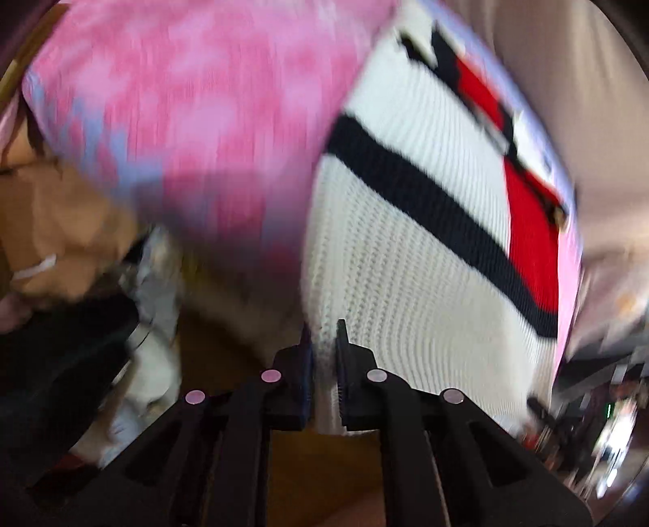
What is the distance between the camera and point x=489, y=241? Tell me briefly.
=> 221 millimeters or so.
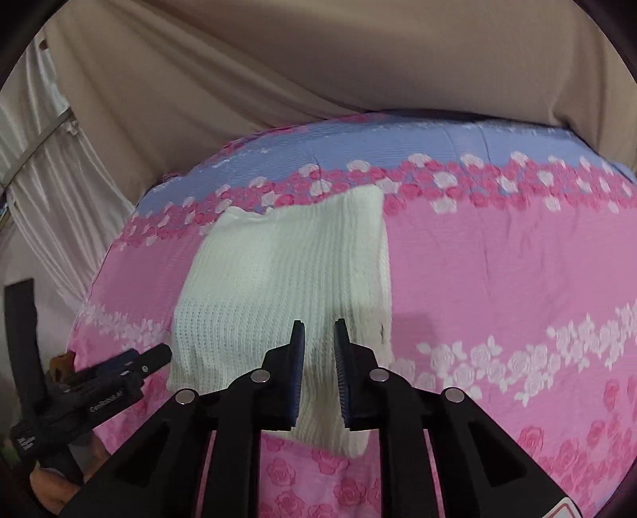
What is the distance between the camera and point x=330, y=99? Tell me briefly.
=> 476 millimeters or so.
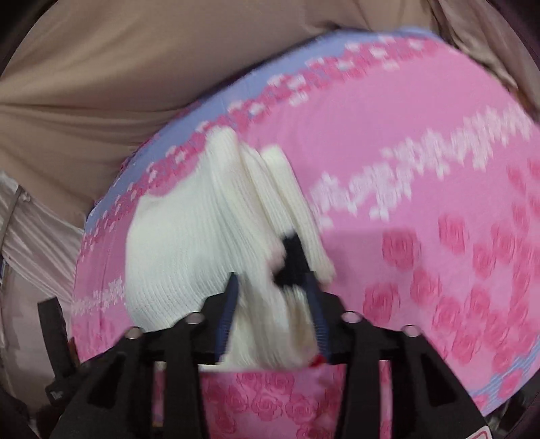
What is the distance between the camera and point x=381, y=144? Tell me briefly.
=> 202 millimeters or so.
